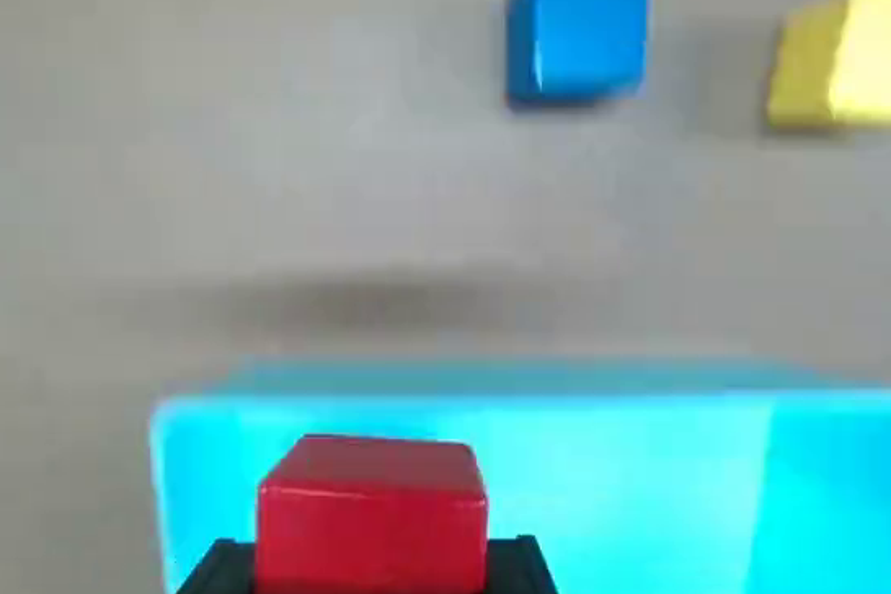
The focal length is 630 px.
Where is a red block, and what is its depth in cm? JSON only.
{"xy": [367, 567], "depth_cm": 11.7}
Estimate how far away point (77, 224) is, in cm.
31.2
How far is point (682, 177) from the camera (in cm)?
32.4
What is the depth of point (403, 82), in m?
0.304
